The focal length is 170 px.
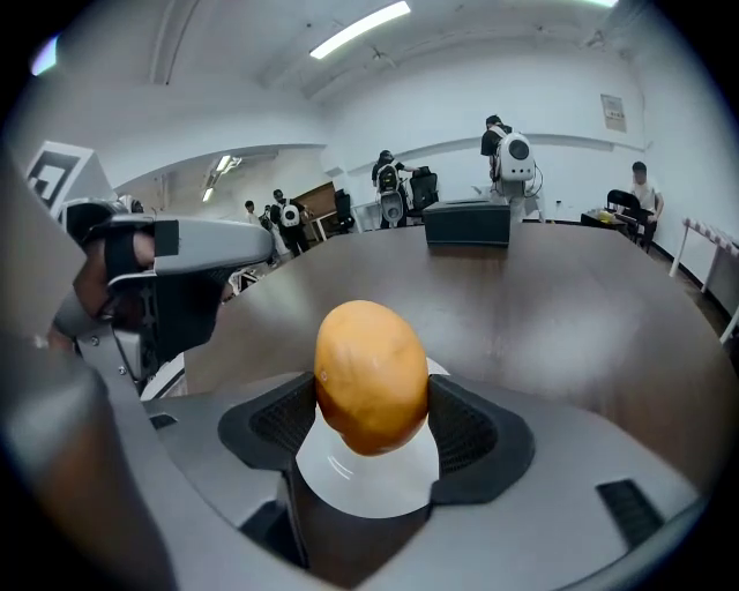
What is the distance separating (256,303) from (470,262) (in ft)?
1.947

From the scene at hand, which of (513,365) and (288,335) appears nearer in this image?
(513,365)

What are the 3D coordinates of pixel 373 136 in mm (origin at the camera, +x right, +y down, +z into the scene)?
(67, -3167, 2982)

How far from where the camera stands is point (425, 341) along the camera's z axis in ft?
0.702

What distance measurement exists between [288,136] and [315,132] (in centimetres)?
79.5

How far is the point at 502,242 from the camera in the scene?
1.182 feet

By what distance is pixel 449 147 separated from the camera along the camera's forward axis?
253.2 cm

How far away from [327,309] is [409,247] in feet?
1.021

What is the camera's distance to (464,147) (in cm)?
240.8

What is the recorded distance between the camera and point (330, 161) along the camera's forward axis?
11.680 feet

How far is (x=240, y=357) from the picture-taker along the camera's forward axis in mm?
283

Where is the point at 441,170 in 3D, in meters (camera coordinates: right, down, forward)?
(1.369, -2.280, 2.865)

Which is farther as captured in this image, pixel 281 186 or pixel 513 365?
pixel 281 186

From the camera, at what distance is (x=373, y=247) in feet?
2.012

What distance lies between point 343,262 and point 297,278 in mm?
168

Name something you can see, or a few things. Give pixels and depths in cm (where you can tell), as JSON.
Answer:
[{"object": "plate", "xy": [371, 484]}, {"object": "black box", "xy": [467, 223], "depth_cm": 38.9}]

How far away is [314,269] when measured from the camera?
0.592 m

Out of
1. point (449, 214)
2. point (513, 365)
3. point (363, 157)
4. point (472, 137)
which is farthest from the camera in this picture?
point (363, 157)
